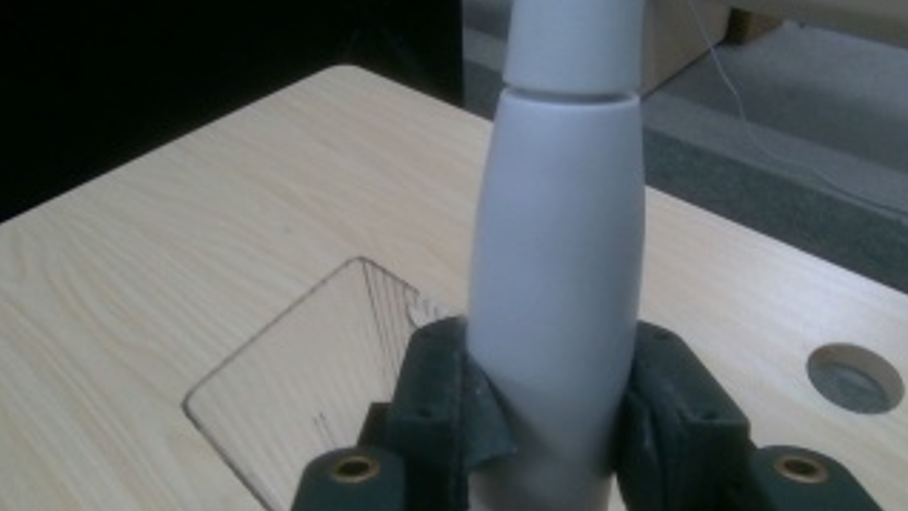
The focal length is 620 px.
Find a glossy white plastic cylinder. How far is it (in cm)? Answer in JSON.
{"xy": [555, 272], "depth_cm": 8.1}
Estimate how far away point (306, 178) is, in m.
0.494
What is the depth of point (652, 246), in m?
0.421
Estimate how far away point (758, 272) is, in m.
0.402
